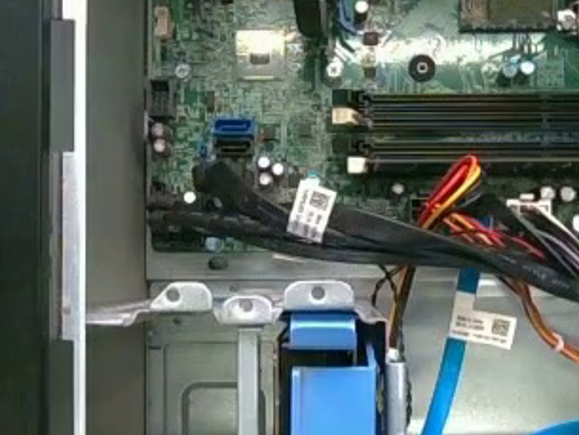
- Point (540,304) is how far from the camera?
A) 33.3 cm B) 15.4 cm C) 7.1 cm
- A) 33.3 cm
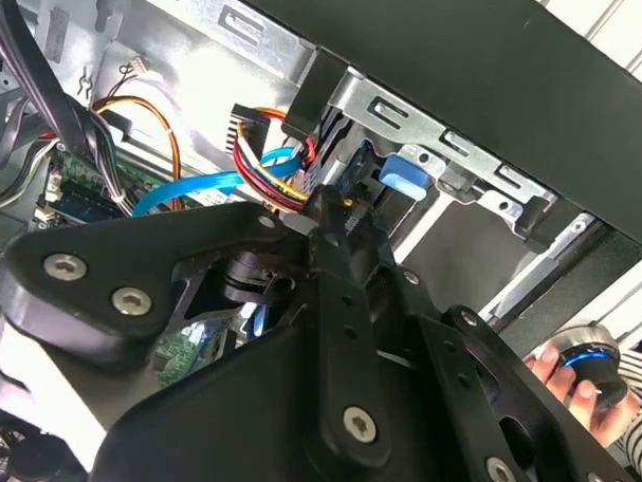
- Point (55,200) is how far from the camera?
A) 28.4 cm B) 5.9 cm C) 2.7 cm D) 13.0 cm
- A) 28.4 cm
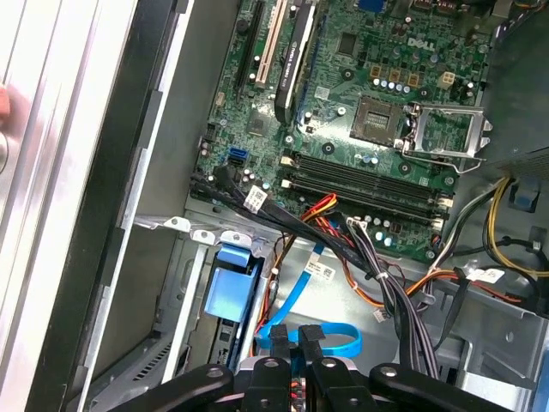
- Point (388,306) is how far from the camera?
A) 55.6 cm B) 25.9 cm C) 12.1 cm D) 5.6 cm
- B) 25.9 cm
